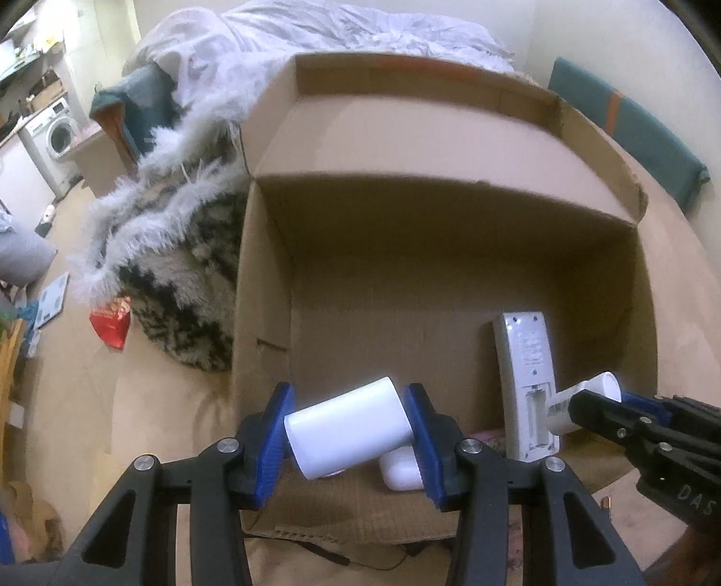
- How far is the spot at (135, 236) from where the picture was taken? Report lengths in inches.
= 7.5
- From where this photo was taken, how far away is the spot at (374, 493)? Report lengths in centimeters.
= 15.5
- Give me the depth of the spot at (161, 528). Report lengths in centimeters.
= 4.3
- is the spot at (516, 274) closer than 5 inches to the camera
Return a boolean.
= False
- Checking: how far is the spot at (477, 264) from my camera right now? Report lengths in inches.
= 9.5
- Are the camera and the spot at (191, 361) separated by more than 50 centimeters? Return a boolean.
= False
